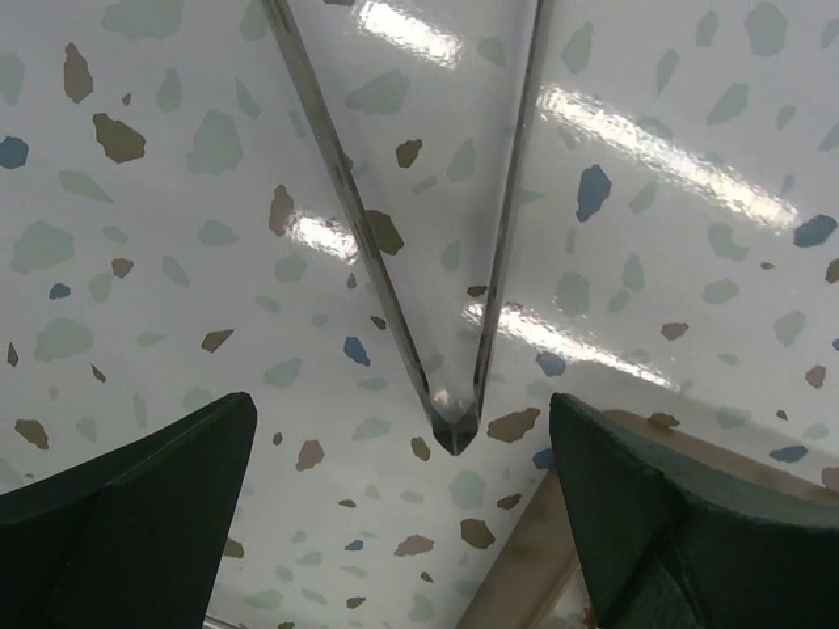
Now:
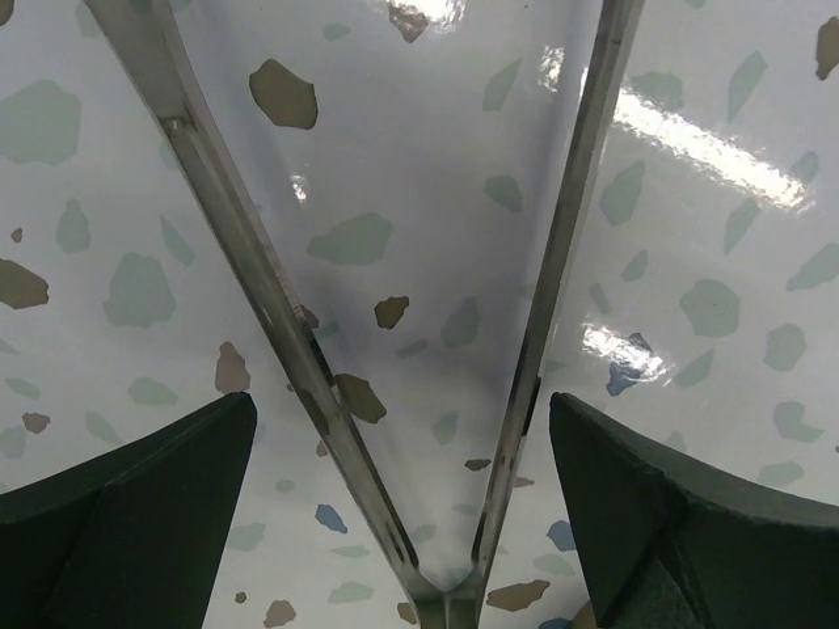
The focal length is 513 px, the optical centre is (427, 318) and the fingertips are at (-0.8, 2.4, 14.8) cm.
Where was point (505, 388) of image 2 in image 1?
[495, 218]
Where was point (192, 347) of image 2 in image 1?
[252, 191]
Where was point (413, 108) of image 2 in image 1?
out of view
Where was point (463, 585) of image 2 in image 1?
[467, 416]
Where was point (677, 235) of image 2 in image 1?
[620, 79]
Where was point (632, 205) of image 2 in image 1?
[585, 56]
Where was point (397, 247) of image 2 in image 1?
[413, 98]
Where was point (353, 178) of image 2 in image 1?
[381, 42]
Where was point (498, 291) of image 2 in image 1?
[488, 133]
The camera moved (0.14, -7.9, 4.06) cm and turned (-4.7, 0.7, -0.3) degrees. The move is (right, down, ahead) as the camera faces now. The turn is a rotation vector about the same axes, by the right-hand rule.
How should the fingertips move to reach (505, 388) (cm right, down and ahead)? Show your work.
Same point in image 1: (495, 218)
Lens distortion: small
Corrected for the turn = (495, 218) rotated by (4.7, -0.7, 0.3) degrees = (491, 174)
Parallax in y = 174 − 388 = -214 px
Pixels from centre = 174 − 318 = -144 px
Depth = (focal length × move down − pixels from centre × move ahead) ÷ parallax = (513 × (-7.9) − (-144) × 4.06) ÷ (-214) = (-4052.7 − (-584.64)) ÷ (-214) = -3468.06 ÷ (-214) = 16.2 cm
Right of the camera = (x − centre x) × depth ÷ focal length = (505 − 427) × 16.2 ÷ 513 = 2.5 cm
Down from the camera = (y − centre y) × depth ÷ focal length = (388 − 318) × 16.2 ÷ 513 = 2.2 cm
From the fingertips = (right, down, depth) − fingertips = (2.5, 2.2, 16.2) − (-0.8, 2.4, 14.8) = (3.3, -0.2, 1.4) cm
Between the fingers? maybe
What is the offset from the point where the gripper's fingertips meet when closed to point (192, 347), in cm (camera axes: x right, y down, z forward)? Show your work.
Same point in image 1: (252, 191)
Lens distortion: small
Corrected for the turn = (252, 191) rotated by (4.7, -0.7, 0.3) degrees = (241, 144)
Parallax in y = 144 − 347 = -203 px
Pixels from centre = 144 − 318 = -174 px
Depth = (focal length × move down − pixels from centre × move ahead) ÷ parallax = (513 × (-7.9) − (-174) × 4.06) ÷ (-203) = (-4052.7 − (-706.44)) ÷ (-203) = -3346.26 ÷ (-203) = 16.5 cm
Right of the camera = (x − centre x) × depth ÷ focal length = (192 − 427) × 16.5 ÷ 513 = -7.6 cm
Down from the camera = (y − centre y) × depth ÷ focal length = (347 − 318) × 16.5 ÷ 513 = 0.9 cm
From the fingertips = (right, down, depth) − fingertips = (-7.6, 0.9, 16.5) − (-0.8, 2.4, 14.8) = (-6.8, -1.5, 1.7) cm
Between the fingers? no
